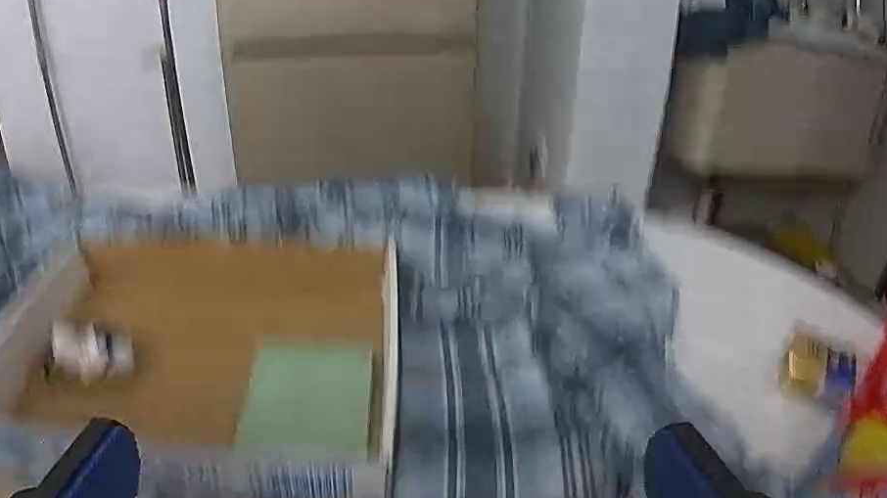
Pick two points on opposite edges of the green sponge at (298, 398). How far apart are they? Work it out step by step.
True size ~ 6.9 cm
Edge pixels: (247, 395), (370, 403)
Size in pixels = sqrt((370 - 247)**2 + (403 - 395)**2) = 123 px
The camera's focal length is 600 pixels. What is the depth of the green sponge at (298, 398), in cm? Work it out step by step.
Distance from the camera = focal length * true size / size in pixels = 600 * 6.9 / 123 = 33.7 cm
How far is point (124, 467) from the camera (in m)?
0.098
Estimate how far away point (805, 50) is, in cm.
118.0
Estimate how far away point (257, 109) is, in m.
1.207
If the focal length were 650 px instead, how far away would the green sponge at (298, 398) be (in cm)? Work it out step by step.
Distance from the camera = focal length * true size / size in pixels = 650 * 6.9 / 123 = 36.5 cm
